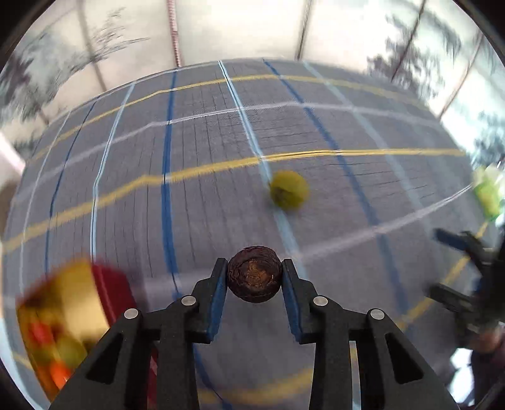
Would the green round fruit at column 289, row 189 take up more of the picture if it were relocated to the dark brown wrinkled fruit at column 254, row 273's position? yes
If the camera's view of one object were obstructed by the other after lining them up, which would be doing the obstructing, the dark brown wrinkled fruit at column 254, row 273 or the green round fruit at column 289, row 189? the dark brown wrinkled fruit
